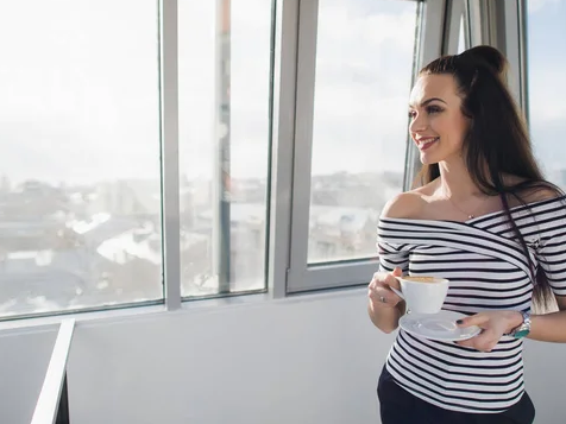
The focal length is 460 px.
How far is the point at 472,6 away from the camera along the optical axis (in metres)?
2.16

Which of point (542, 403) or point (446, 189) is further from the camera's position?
point (542, 403)

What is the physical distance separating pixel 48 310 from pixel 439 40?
6.19 ft

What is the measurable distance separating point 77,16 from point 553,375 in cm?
237

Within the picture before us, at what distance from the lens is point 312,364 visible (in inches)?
73.5

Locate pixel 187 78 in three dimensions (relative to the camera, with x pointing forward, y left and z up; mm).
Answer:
(1706, 353, 491)

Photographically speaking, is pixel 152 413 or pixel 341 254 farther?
pixel 341 254

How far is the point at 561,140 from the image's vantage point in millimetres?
2067

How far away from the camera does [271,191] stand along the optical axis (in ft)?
6.18

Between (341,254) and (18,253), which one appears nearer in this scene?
(18,253)

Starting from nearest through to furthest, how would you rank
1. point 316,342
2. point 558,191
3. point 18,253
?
1. point 558,191
2. point 18,253
3. point 316,342

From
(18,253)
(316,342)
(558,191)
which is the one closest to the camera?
(558,191)

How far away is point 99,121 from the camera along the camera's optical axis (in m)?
1.62

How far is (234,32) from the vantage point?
5.75ft

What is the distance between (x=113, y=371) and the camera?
5.27 ft

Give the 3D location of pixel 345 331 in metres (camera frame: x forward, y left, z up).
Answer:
(1.91, -0.26, -0.49)

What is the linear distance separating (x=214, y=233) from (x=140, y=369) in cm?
57

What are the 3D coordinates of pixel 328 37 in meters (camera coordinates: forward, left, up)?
(1.84, -0.18, 0.69)

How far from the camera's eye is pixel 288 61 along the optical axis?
1740 mm

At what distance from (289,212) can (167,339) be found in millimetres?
668

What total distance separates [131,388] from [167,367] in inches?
5.4

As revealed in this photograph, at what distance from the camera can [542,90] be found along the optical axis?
7.01 feet

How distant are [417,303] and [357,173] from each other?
1190 mm
